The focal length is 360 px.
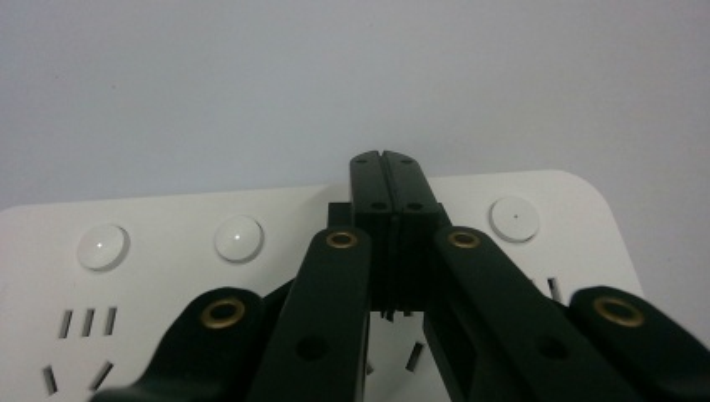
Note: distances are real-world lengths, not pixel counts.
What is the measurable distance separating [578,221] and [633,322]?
0.064 meters

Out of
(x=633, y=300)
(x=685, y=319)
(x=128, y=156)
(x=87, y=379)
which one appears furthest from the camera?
(x=128, y=156)

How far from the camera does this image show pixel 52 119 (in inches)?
6.76

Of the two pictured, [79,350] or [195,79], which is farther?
[195,79]

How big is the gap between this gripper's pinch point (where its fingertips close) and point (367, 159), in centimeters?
0.8

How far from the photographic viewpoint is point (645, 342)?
0.175 feet

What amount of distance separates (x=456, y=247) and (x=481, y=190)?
0.052 metres

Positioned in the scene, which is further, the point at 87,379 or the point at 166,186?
the point at 166,186

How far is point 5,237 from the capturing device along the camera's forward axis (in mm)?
113

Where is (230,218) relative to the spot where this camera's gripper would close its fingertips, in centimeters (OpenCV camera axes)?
(-4.4, 1.0, 0.5)

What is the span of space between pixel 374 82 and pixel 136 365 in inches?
5.75

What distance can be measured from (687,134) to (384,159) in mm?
147

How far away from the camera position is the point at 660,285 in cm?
13.5

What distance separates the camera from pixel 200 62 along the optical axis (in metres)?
0.185

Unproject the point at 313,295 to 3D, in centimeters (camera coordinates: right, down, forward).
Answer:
(-0.7, 1.6, 6.1)

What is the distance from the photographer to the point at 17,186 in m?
0.158

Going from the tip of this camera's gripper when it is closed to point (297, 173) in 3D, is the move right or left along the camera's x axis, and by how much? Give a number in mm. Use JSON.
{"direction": "left", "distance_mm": 30}

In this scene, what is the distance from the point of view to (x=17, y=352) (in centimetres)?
9.9

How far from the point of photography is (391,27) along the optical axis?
19.3 centimetres

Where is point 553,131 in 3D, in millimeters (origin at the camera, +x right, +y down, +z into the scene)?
(89, -31, 163)

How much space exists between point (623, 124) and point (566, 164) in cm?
3.6

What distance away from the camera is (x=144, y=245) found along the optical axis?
0.111 metres

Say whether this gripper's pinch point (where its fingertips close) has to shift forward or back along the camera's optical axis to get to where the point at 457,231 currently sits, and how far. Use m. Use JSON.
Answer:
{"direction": "back", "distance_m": 0.028}

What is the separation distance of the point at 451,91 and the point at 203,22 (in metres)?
0.140

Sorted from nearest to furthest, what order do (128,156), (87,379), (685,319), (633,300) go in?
(633,300) → (87,379) → (685,319) → (128,156)

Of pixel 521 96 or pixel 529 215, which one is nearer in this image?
pixel 529 215

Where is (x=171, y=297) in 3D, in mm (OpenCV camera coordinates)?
(-53, 28, 105)
